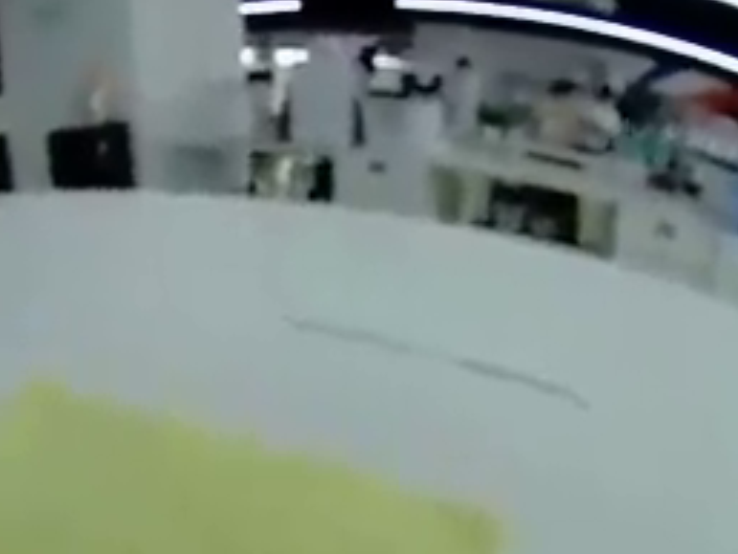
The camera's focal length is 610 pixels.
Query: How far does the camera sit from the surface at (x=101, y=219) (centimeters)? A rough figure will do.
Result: The camera is 109 cm from the surface at (x=101, y=219).
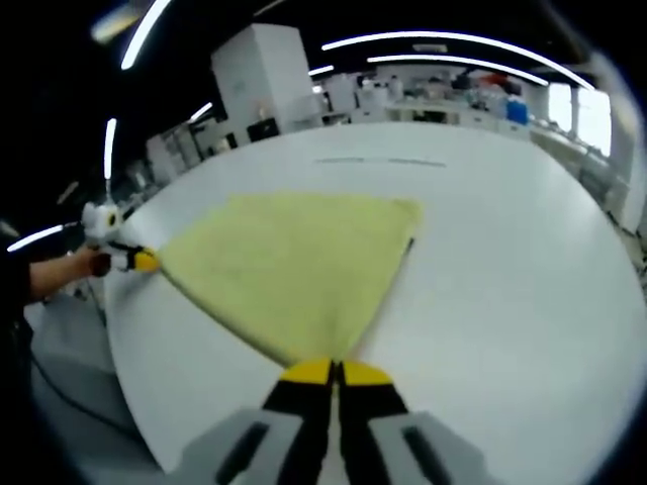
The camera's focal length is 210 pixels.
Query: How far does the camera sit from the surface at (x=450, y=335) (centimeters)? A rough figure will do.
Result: The camera is 13 cm from the surface at (x=450, y=335).
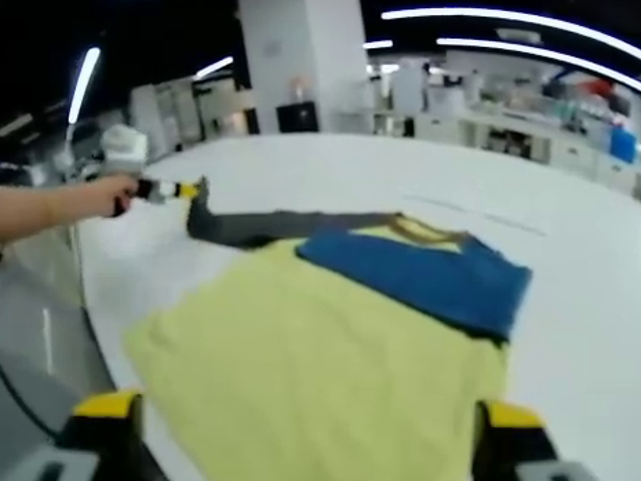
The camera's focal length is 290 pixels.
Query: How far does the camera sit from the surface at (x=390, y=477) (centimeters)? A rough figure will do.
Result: The camera is 14 cm from the surface at (x=390, y=477).
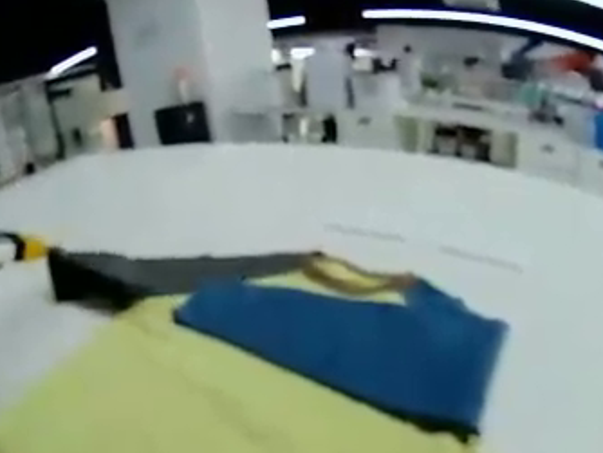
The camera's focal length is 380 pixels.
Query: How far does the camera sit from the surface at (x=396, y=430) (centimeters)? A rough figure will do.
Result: The camera is 23 cm from the surface at (x=396, y=430).
